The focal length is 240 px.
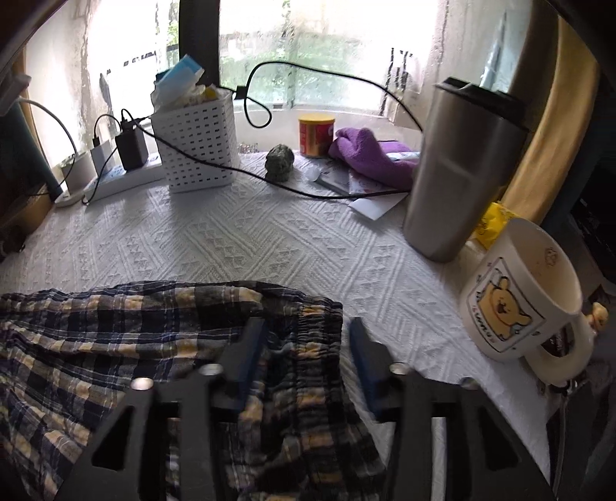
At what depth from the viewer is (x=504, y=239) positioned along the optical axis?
4.79 inches

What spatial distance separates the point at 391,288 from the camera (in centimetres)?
18.5

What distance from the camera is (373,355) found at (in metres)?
0.086

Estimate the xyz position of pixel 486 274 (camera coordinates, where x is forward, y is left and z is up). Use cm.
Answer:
(13.8, -13.4, -0.8)

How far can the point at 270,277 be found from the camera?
192 millimetres

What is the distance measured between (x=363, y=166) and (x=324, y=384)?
227 millimetres

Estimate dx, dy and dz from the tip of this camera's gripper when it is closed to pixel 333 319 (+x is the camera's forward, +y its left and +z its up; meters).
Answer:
(0.009, -0.016, 0.004)

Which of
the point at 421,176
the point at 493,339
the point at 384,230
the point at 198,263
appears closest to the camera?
the point at 493,339

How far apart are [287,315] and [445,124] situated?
0.558 feet

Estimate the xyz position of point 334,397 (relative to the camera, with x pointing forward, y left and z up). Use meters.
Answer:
(0.112, -0.016, -0.071)

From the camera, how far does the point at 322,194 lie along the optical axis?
268 millimetres

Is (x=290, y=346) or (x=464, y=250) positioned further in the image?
(x=464, y=250)

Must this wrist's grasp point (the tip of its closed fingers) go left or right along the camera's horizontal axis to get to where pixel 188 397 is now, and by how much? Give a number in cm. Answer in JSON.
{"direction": "left", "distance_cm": 3.8}

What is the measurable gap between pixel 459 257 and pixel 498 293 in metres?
0.095

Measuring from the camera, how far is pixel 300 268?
19.8 centimetres

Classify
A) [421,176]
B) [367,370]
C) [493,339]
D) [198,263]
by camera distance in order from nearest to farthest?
[367,370]
[493,339]
[421,176]
[198,263]

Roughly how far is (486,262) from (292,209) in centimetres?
19.4

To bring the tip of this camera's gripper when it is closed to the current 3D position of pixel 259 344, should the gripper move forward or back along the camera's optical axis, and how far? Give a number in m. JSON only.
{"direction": "back", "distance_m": 0.034}

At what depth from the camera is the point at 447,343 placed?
0.496ft

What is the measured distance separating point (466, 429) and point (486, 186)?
165mm

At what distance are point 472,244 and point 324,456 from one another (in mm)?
254

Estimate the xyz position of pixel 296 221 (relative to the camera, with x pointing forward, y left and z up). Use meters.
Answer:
(0.237, 0.008, 0.043)

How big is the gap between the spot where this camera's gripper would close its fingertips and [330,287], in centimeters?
6.3

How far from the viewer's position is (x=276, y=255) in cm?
20.7

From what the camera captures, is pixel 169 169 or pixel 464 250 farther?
pixel 169 169

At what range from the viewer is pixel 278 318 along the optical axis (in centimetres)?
14.4

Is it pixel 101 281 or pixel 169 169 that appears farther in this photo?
pixel 169 169
